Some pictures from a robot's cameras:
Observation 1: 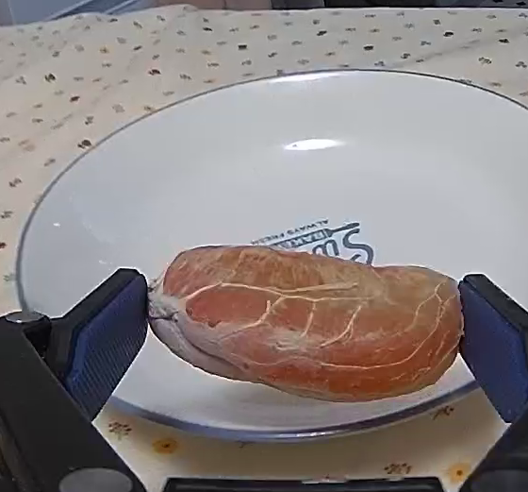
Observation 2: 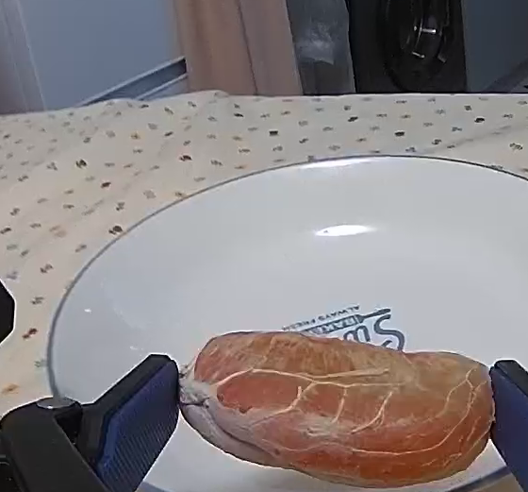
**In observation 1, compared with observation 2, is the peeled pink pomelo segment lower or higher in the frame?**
Higher

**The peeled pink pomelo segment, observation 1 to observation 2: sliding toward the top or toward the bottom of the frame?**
Toward the bottom

